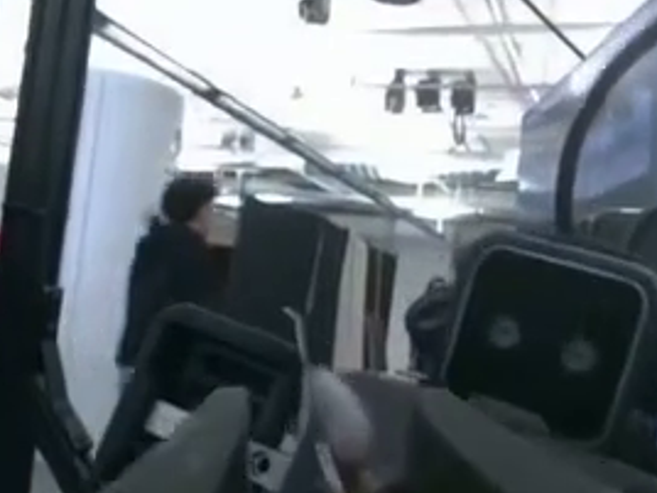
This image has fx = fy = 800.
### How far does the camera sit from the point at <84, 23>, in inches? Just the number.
20.4

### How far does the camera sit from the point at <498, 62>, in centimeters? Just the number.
425.5

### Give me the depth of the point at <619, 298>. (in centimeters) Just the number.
19.3

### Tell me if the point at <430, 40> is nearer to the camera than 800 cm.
yes

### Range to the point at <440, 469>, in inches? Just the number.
3.6

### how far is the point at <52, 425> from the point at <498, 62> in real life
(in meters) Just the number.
4.052

